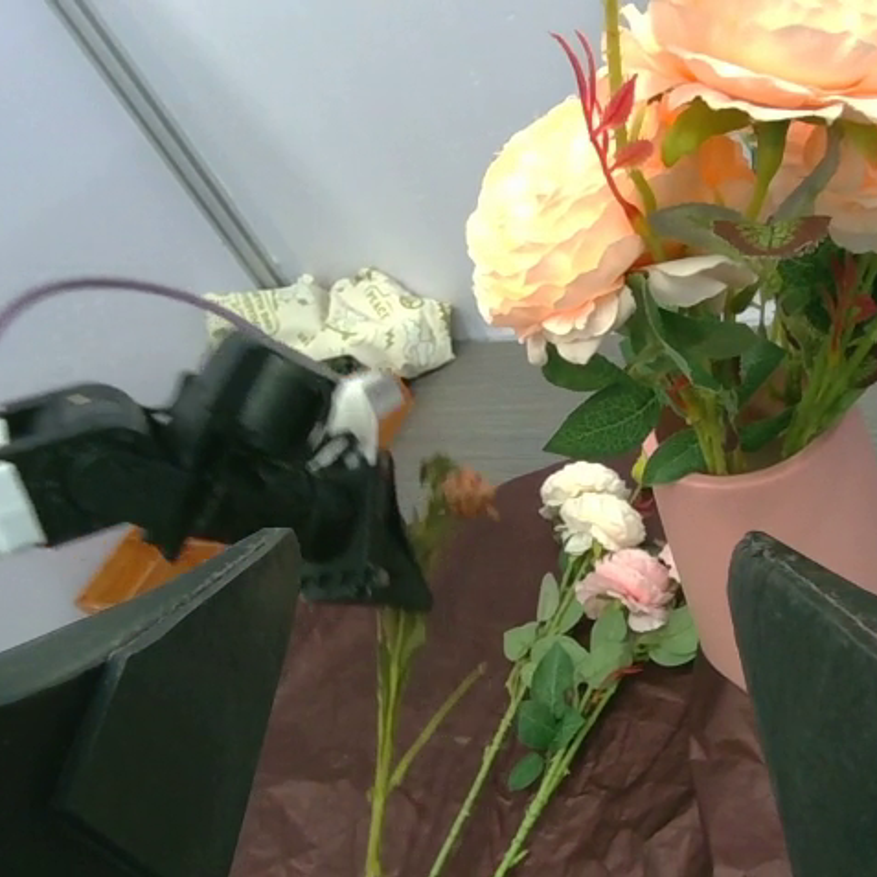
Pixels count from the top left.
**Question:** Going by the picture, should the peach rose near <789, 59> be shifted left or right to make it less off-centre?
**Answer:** left

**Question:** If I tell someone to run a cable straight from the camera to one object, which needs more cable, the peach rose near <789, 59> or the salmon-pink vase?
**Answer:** the salmon-pink vase

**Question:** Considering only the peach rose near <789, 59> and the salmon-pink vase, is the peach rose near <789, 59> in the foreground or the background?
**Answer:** the foreground

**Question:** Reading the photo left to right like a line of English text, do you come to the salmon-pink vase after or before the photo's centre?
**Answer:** after

